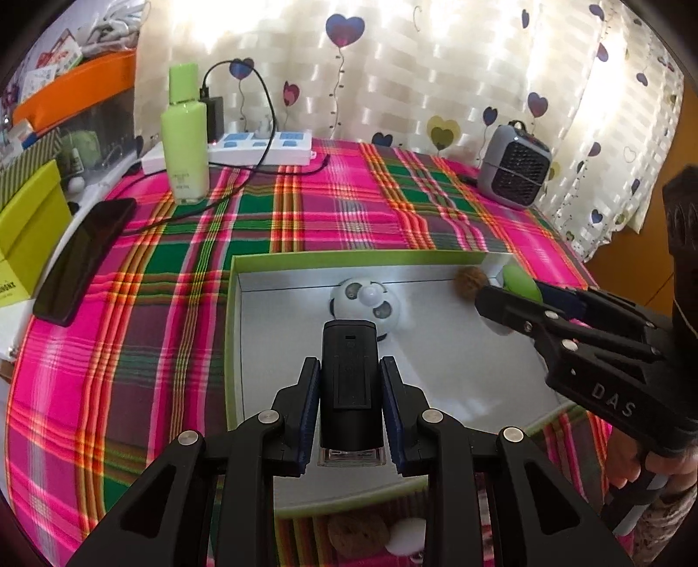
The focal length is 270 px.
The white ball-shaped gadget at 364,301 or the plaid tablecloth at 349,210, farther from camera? the plaid tablecloth
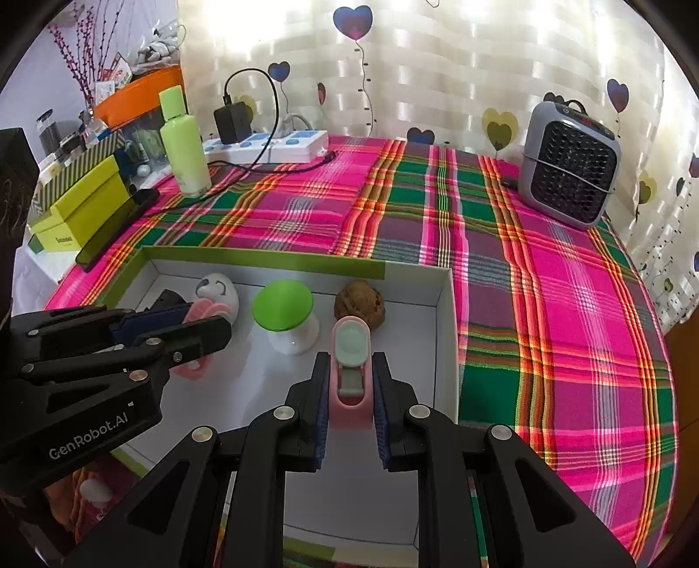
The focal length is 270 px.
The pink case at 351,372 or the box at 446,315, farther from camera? the box
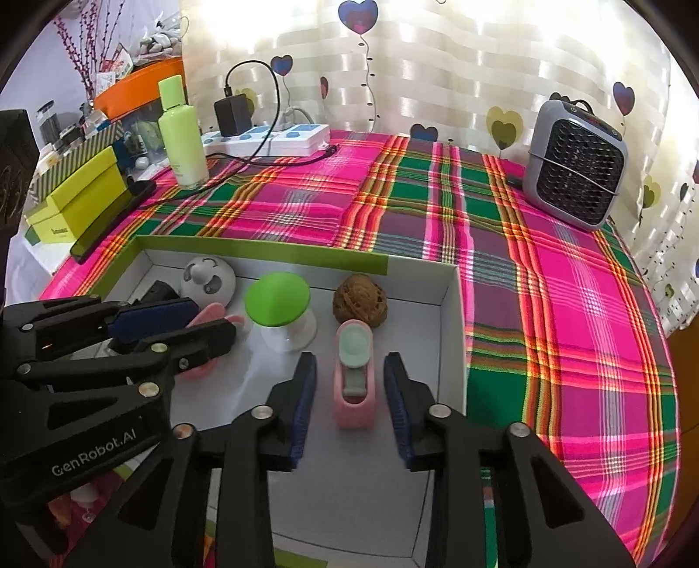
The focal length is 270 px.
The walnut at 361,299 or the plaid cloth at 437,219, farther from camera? the plaid cloth
